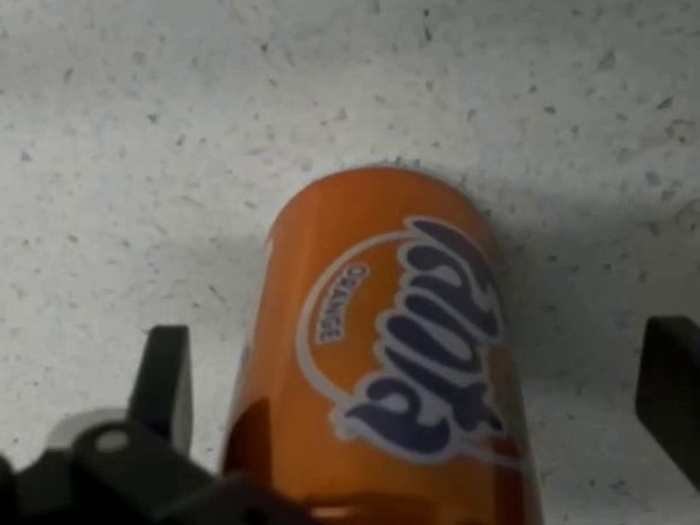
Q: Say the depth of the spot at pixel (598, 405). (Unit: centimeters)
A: 23.0 centimeters.
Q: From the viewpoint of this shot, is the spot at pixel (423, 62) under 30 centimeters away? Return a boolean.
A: True
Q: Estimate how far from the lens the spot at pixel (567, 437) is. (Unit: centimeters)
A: 23.8 centimeters.
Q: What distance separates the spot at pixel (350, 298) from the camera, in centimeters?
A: 15.6 centimeters.
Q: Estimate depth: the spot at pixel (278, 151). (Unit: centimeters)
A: 19.0 centimeters.
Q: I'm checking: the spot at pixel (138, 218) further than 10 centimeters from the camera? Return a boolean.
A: True
